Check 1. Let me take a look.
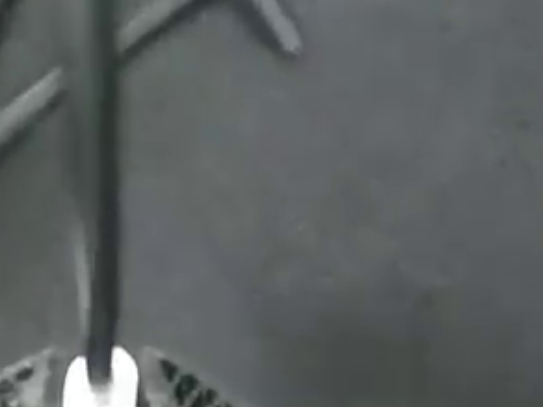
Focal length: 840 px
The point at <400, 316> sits 0.190 m from the camera.
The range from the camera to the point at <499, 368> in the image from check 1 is 0.192 m.
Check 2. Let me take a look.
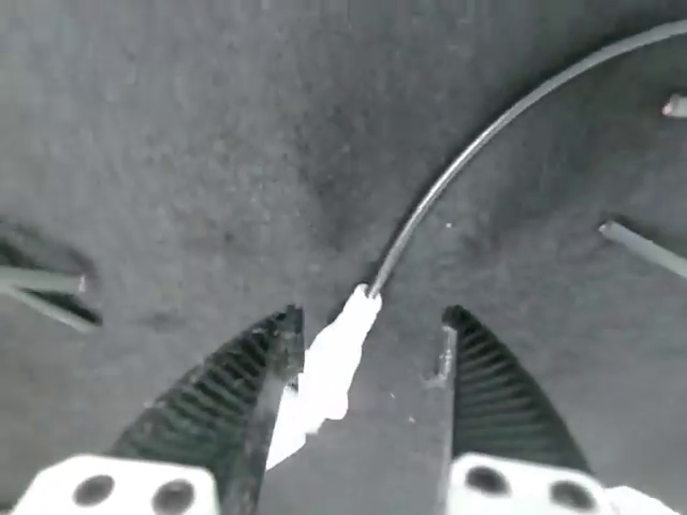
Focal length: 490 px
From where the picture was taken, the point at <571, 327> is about 0.165 m away.
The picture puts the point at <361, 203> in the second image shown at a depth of 0.127 m.
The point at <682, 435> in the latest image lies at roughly 0.214 m from the camera.
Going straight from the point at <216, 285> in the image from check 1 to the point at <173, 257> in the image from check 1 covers 0.011 m.
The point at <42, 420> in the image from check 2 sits 0.173 m from the camera.
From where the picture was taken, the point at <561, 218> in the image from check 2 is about 0.136 m away.
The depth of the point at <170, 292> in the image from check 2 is 0.141 m.
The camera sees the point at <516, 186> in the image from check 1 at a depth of 0.193 m.
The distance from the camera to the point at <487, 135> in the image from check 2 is 0.118 m.
